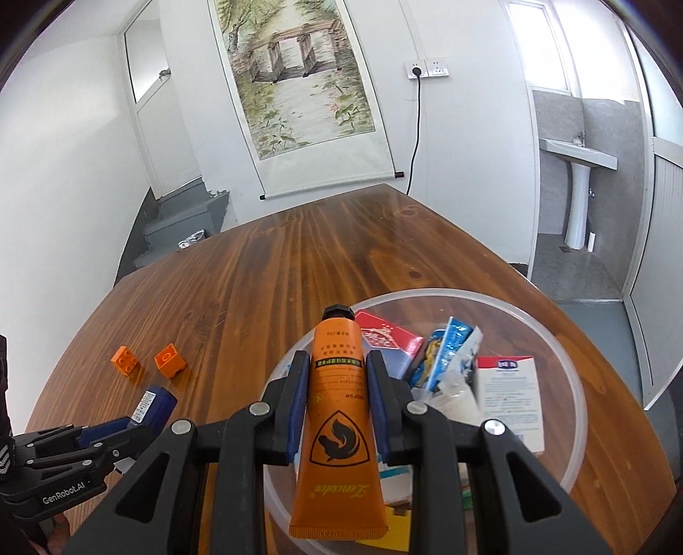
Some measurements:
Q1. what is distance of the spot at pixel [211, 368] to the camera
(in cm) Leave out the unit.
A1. 26

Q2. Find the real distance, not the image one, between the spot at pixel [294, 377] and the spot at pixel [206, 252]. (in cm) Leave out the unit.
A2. 62

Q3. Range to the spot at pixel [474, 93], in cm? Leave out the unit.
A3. 71

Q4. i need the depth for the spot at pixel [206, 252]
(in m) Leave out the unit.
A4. 0.61

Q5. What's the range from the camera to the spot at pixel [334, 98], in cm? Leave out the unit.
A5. 93

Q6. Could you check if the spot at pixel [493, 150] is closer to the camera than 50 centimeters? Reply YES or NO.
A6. NO

